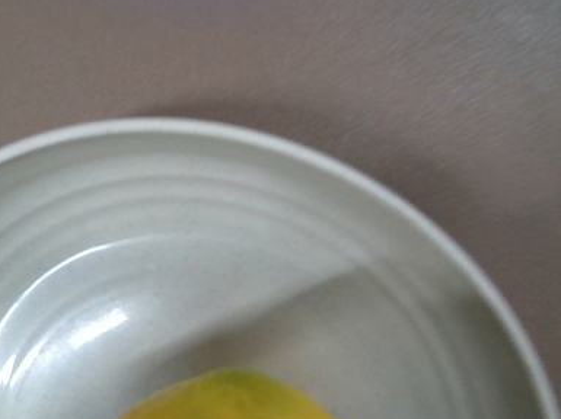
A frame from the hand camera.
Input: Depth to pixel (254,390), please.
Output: About 11.2cm
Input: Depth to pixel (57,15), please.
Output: About 15.0cm
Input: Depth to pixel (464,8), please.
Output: About 14.0cm
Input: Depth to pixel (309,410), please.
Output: About 11.4cm
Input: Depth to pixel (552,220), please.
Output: About 14.2cm
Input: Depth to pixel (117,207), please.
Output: About 13.9cm
